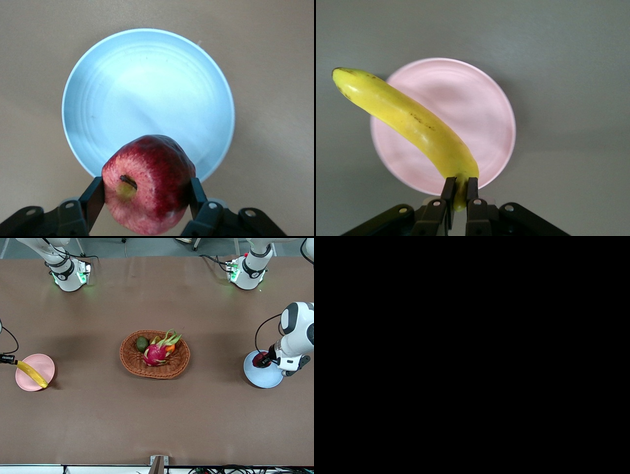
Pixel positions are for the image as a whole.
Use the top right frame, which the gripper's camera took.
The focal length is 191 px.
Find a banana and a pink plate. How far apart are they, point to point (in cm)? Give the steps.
Banana: at (410, 123), depth ≈ 16.8 cm
Pink plate: at (477, 118), depth ≈ 27.1 cm
Gap across the image ≈ 6.3 cm
Depth gap = 27.1 - 16.8 = 10.3 cm
Straight-line distance = √(gap across the image² + depth gap²) = √(6.3² + 10.3²) = 12.1 cm
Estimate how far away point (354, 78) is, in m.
0.17
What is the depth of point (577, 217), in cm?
30.8
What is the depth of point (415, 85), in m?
0.26
